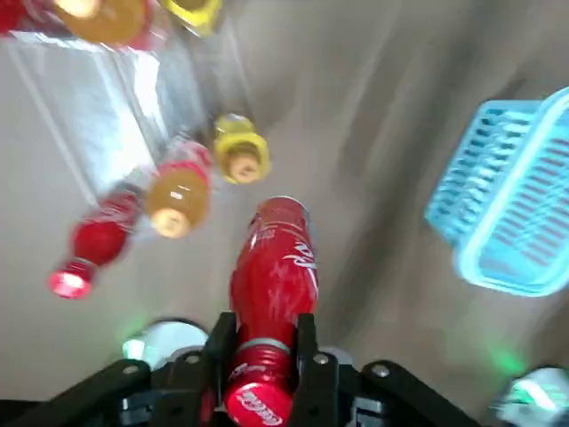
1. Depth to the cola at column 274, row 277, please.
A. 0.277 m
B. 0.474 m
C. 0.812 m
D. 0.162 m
D
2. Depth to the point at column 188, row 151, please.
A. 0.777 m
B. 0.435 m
B
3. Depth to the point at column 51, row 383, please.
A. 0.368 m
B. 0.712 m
B
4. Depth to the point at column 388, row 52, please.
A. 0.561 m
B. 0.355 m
A
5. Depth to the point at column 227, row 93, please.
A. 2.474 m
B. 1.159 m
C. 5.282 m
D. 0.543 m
D
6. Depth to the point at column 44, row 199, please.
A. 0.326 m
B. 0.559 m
B
